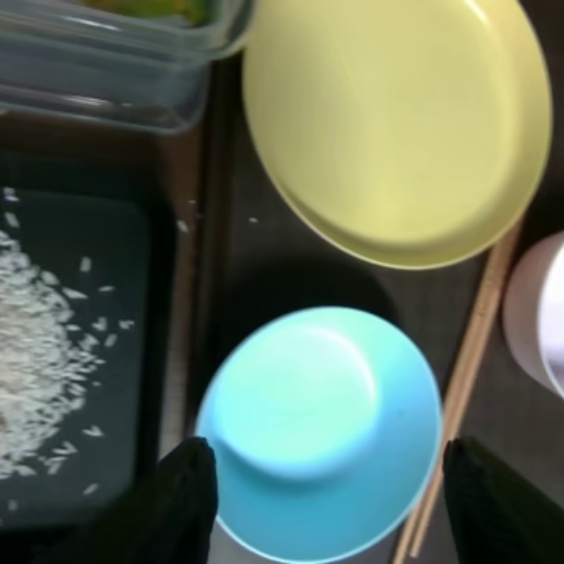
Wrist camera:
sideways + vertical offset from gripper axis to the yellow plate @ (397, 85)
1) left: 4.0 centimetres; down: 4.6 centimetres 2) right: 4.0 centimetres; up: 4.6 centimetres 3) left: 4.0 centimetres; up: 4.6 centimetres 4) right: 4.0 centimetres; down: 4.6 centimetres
2)
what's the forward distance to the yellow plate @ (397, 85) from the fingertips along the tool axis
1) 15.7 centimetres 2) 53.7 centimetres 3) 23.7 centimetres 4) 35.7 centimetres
3)
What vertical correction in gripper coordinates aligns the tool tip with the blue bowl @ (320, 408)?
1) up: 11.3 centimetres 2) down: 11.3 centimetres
2)
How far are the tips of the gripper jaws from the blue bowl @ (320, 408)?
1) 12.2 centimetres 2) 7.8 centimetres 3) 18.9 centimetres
3)
